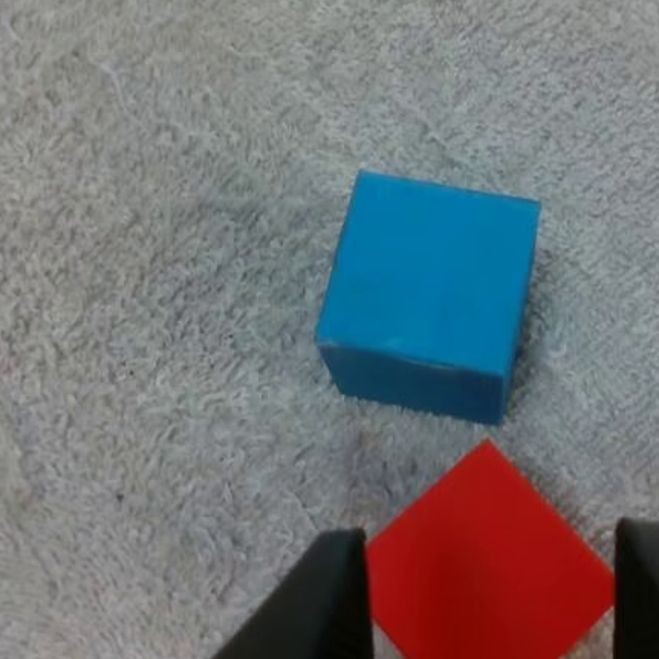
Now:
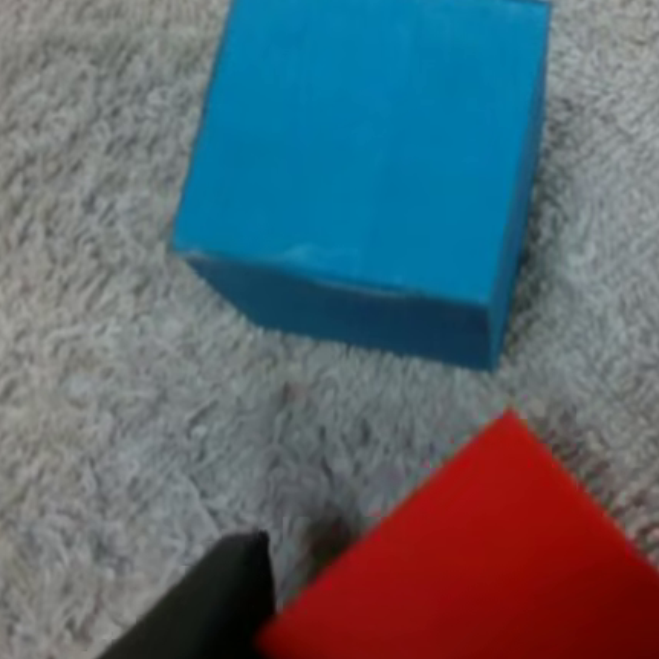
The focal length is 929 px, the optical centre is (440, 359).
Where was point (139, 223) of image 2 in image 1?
[263, 326]
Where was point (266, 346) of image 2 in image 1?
[347, 407]
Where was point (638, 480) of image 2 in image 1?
[595, 499]
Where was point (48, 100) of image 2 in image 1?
[201, 243]
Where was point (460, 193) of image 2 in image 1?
[487, 309]
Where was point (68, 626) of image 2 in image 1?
[212, 592]
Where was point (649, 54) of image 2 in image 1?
[601, 223]
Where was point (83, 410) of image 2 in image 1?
[224, 448]
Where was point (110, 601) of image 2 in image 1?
[239, 576]
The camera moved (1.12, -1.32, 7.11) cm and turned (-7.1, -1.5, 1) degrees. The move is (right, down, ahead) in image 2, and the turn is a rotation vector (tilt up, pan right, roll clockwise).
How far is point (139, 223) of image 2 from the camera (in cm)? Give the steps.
In image 1: (263, 326)
Lens distortion: small
Corrected for the turn = (263, 326) rotated by (7.1, 1.5, -1) degrees = (285, 213)
Shift in x = 285 − 139 = 146 px
Pixels from centre = 285 − 440 = -155 px
Depth = (focal length × move right − pixels from centre × move ahead) / shift = (929 × 1.12 − (-155) × 7.11) / 146 = (1040.48 − (-1102.05)) / 146 = 2142.53 / 146 = 14.7 cm
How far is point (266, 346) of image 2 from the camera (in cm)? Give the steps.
In image 1: (347, 407)
Lens distortion: small
Corrected for the turn = (347, 407) rotated by (7.1, 1.5, -1) degrees = (371, 293)
Shift in x = 371 − 266 = 105 px
Pixels from centre = 371 − 440 = -69 px
Depth = (focal length × move right − pixels from centre × move ahead) / shift = (929 × 1.12 − (-69) × 7.11) / 105 = (1040.48 − (-490.59)) / 105 = 1531.07 / 105 = 14.6 cm
